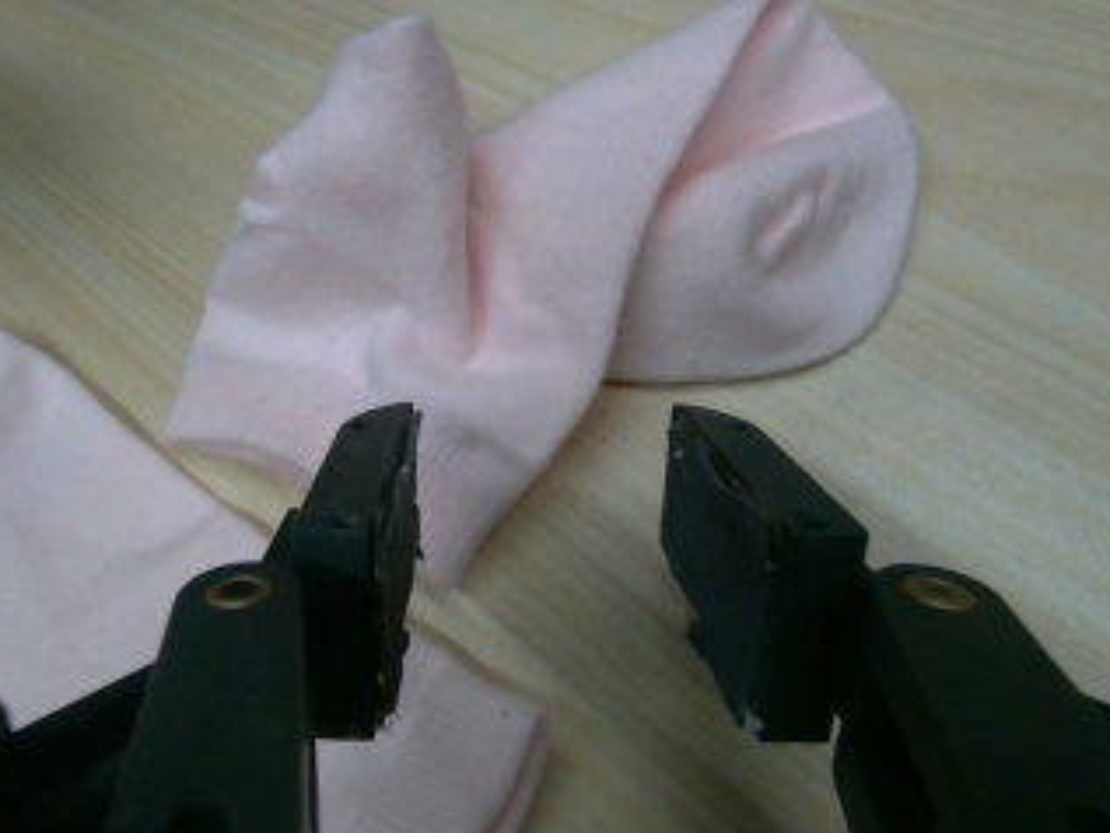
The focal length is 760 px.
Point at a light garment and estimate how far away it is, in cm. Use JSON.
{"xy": [653, 236], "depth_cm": 12.2}
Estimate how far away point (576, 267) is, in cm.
12.3
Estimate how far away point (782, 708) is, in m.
0.069
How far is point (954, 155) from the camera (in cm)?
13.0
